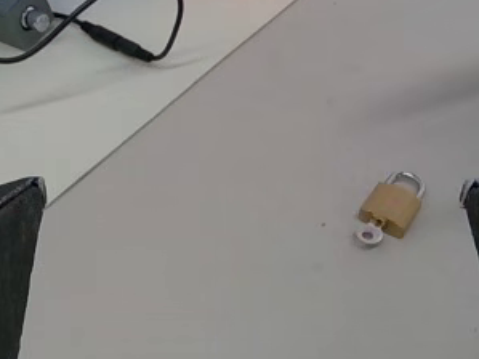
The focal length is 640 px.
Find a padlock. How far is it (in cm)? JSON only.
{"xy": [393, 205], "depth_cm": 31.5}
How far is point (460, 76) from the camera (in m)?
0.405
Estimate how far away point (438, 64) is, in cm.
41.6
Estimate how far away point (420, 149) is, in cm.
35.4
